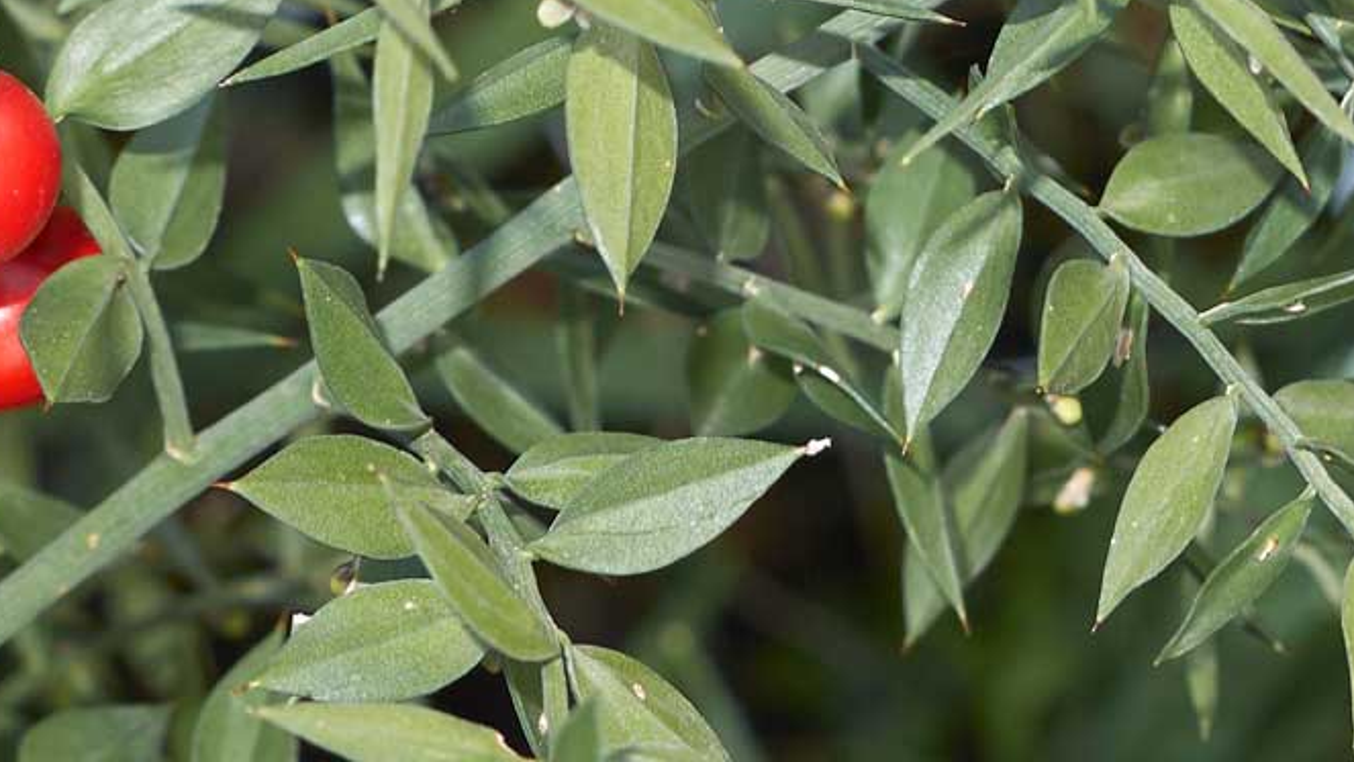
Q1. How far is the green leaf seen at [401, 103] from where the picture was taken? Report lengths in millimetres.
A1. 153 mm

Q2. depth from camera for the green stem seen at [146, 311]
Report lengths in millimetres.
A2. 183 mm

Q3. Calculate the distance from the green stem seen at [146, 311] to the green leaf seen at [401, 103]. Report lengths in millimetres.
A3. 38 mm

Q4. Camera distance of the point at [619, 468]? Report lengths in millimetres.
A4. 172 mm

